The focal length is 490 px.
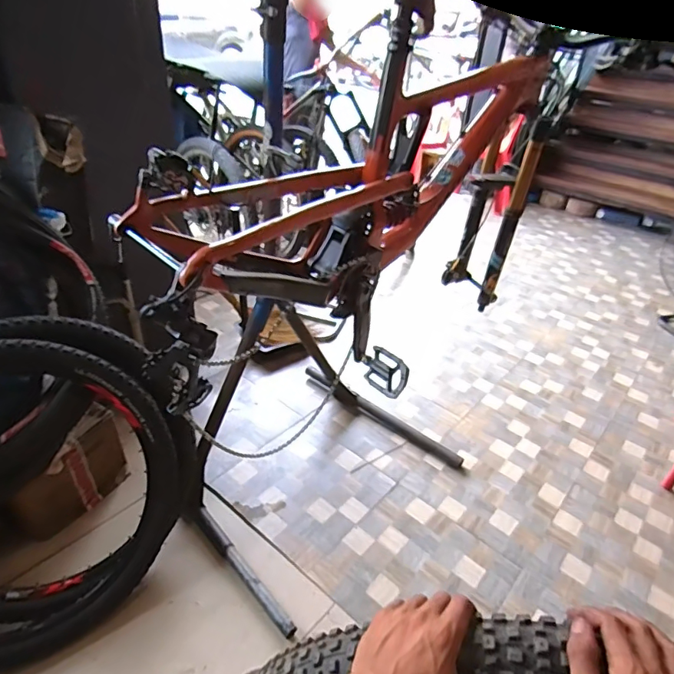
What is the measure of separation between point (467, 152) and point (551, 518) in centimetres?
105.1

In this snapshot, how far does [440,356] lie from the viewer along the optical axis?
209.9 cm

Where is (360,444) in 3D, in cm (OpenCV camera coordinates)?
(7.8, 35.8, 161.1)

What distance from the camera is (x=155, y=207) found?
0.699 meters

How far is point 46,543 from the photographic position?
1199 millimetres

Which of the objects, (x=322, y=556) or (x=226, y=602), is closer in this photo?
(x=226, y=602)

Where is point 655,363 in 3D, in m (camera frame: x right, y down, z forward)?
(1.429, 0.119, 2.176)

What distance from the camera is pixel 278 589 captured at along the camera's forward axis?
46.20 inches

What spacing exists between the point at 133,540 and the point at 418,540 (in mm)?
733

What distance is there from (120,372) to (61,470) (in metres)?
0.308

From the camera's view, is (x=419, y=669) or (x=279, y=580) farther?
(x=279, y=580)

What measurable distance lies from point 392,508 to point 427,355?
34.14 inches

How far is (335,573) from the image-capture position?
1236 millimetres

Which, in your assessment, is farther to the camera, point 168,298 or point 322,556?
point 322,556

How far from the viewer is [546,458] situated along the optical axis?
160.9 centimetres

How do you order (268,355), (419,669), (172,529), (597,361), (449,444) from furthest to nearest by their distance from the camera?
(597,361) > (268,355) > (449,444) > (172,529) > (419,669)

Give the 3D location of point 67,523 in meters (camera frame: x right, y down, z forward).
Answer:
(-0.692, 0.481, 1.250)

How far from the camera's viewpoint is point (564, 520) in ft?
4.635

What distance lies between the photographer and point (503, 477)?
1558 millimetres

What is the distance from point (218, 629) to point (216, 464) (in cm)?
50.8

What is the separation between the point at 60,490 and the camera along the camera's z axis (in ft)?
3.937

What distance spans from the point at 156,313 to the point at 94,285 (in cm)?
74.4

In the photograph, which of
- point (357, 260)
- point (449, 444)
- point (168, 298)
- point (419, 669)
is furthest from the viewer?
point (449, 444)
